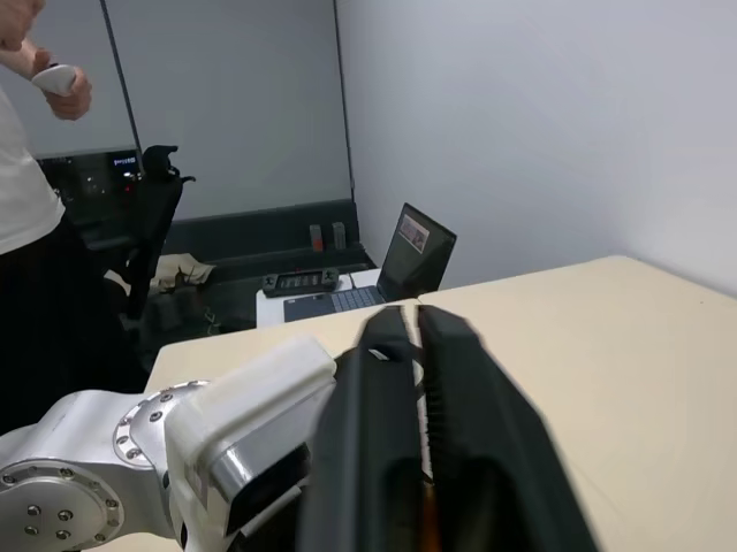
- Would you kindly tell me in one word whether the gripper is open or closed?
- Closed
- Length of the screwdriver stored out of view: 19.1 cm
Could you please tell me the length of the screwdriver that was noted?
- The screwdriver's noted length is 19.1 cm.
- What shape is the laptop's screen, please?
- The laptop's screen is rectangular.
- For the person at pixel [29, 173] and point [238, 533], whose distance to the camera is larger?
- The person at pixel [29, 173]
- Find the distance between point [294, 405] and the camera.
- 0.11 metres
- How far from the camera would you say point [223, 441] is?
- 0.10 metres
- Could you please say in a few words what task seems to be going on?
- Operating a robot arm by handheld controller
- Given point [154, 483] and point [282, 306], return the one closer to the camera.
- Point [154, 483]
